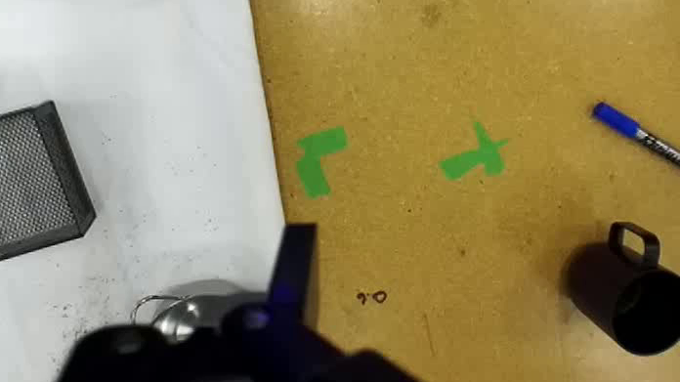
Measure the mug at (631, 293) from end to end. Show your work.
Real size ≈ 11.8 cm
Endpoints: (595, 243), (670, 347)
Size in the image = √((670 − 595)² + (347 − 243)²) = 128 px
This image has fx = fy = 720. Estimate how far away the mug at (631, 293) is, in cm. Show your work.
Distance from the camera = focal length × real size / size in the image = 720 × 11.8 / 128 = 66.4 cm
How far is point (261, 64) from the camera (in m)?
0.649
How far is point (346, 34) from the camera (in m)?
0.652
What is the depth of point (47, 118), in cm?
58.5
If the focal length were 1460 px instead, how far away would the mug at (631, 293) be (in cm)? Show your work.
Distance from the camera = focal length × real size / size in the image = 1460 × 11.8 / 128 = 134.6 cm
